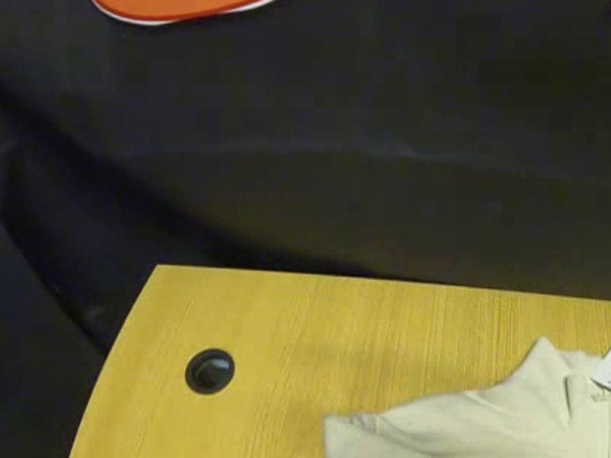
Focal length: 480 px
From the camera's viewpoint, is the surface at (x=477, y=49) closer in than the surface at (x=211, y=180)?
yes
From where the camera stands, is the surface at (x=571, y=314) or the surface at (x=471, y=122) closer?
The surface at (x=471, y=122) is closest.
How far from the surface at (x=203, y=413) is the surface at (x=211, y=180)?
roughly 10.1 in
